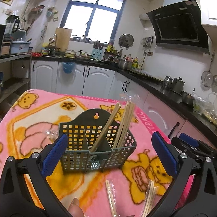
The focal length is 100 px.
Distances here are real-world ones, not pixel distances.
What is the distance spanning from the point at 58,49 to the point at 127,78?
4.404ft

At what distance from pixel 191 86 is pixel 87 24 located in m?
1.99

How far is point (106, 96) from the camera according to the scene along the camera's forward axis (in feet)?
5.25

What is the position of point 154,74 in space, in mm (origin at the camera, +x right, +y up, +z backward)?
(698, 511, -1405)

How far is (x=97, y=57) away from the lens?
5.668 feet

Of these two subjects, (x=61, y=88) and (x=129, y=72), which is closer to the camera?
(x=129, y=72)

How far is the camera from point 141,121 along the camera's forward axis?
56.7 cm

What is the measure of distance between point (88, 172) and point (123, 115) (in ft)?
0.61

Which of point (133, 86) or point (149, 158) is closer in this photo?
point (149, 158)

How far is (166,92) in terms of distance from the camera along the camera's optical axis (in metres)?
0.68

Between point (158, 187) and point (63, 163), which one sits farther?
point (158, 187)

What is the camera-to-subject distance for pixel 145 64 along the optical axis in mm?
1607

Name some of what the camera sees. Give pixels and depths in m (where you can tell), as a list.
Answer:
- pink bear-print blanket (30,117): 0.346 m
- dark green perforated utensil holder (98,147)

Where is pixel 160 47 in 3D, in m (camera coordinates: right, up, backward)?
(0.818, 0.963, -1.270)

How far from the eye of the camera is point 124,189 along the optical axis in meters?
0.21

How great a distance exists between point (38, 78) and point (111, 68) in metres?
1.08

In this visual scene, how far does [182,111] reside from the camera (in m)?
0.44

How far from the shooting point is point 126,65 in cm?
142.4
